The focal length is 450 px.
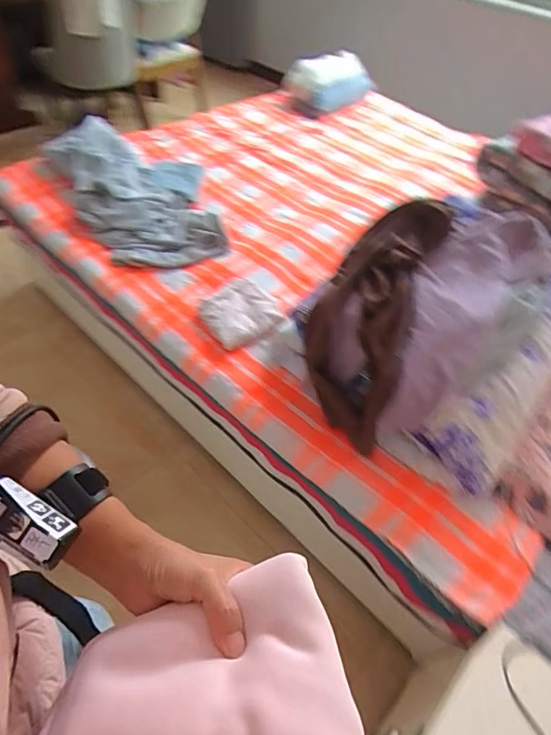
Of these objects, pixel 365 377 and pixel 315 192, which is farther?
pixel 315 192

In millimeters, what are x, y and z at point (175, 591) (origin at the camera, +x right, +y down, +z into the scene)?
(-71, 160, 320)

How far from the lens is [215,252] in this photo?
1379 millimetres

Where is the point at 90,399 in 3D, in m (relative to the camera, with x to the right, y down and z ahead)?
(-0.684, 0.117, 1.655)

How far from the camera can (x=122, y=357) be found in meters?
1.655

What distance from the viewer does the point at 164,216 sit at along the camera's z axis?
1.437 metres

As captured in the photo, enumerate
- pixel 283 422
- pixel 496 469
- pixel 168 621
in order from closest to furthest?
pixel 168 621, pixel 496 469, pixel 283 422

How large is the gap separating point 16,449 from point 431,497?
810 millimetres

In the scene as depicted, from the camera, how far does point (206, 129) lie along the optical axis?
188.8 cm

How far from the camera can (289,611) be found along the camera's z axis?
0.289m

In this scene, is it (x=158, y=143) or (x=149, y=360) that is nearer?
(x=149, y=360)

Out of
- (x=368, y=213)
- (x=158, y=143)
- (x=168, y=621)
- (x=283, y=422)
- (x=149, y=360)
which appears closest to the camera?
(x=168, y=621)

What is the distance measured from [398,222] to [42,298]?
1.491 meters

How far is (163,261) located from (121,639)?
119.8 cm

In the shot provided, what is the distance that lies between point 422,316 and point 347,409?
0.255 meters

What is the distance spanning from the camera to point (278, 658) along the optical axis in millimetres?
268

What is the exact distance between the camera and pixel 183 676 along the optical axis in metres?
0.277

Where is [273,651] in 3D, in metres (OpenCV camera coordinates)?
(-0.001, 0.173, 0.274)

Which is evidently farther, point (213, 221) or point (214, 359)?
point (213, 221)

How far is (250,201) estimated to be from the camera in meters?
1.636

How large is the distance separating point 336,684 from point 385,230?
0.946 m

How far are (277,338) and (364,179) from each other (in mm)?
917

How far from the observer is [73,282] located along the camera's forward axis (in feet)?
4.745
